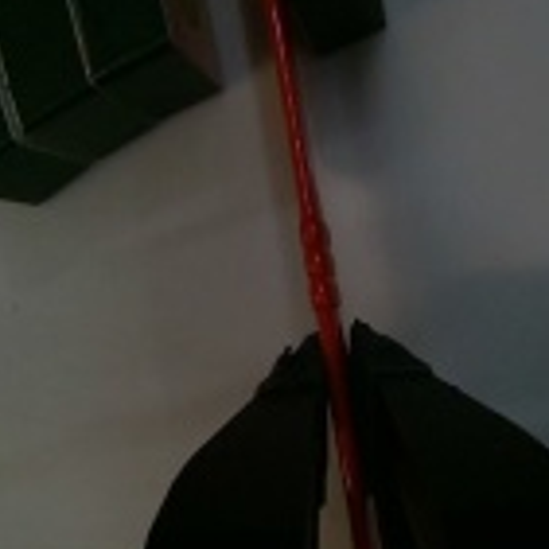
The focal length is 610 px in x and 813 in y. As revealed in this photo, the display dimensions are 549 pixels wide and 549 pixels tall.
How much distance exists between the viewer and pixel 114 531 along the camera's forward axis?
0.182 metres

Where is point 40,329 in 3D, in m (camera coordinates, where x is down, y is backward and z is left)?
(0.013, -0.188, 0.071)

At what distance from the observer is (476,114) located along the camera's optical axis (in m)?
0.156

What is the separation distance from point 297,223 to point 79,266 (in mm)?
67

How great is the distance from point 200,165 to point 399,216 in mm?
57

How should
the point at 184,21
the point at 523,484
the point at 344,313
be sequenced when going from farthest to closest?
the point at 344,313 → the point at 184,21 → the point at 523,484

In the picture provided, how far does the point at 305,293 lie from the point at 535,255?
6.1cm

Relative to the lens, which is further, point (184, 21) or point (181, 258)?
point (181, 258)

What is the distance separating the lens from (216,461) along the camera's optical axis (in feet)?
0.280

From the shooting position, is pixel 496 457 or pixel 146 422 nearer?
pixel 496 457

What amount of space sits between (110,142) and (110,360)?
1.88 inches

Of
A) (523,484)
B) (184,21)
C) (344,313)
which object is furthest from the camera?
(344,313)

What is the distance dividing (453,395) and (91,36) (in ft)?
0.312

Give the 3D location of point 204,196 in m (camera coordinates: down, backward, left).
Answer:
(-0.016, -0.175, 0.020)

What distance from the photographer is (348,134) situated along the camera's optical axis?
0.164 metres

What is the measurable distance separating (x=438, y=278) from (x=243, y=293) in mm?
54

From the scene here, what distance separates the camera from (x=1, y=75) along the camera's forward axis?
0.143 metres

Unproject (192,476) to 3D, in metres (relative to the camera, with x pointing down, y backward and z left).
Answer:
(0.020, -0.082, 0.011)

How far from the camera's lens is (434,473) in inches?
3.20

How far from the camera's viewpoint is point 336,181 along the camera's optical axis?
16.5cm

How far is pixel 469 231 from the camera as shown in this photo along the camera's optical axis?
157 millimetres

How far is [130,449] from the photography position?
7.13 inches

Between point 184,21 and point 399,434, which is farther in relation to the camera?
point 184,21
